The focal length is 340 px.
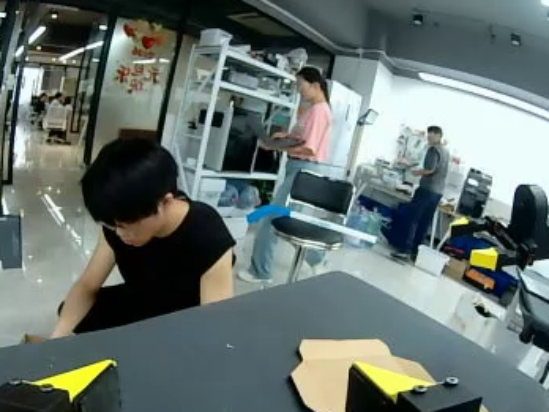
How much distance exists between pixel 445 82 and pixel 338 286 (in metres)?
4.580

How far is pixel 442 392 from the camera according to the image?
0.071 meters

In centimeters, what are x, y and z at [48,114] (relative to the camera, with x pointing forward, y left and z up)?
(354.6, 290.4, 131.7)

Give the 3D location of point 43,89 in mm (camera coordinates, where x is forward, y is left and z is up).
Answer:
(3448, 2958, 1670)

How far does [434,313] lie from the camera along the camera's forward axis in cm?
265.6

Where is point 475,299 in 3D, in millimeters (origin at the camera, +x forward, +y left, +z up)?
(2141, -1558, -645)

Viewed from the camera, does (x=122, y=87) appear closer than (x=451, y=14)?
Yes

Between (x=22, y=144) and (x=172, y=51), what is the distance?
2.355 m

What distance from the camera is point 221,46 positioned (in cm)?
276.2

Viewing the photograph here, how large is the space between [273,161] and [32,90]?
333.6 centimetres

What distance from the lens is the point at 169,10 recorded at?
2.976 meters

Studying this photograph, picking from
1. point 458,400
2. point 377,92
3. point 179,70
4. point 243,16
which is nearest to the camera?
point 458,400

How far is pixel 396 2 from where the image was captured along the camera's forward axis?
12.425 feet

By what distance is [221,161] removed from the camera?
3091 millimetres

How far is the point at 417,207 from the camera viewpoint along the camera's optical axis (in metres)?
4.061

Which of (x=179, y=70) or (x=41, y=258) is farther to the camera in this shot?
(x=179, y=70)

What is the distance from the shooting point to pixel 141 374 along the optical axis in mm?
355

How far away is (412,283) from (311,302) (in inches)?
116.49

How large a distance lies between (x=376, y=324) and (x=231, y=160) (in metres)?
2.766

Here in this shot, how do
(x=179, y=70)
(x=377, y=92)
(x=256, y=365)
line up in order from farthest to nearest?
(x=377, y=92), (x=179, y=70), (x=256, y=365)

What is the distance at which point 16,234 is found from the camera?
5.139 ft

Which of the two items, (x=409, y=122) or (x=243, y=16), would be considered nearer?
(x=243, y=16)

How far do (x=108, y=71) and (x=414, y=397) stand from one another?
3554 mm
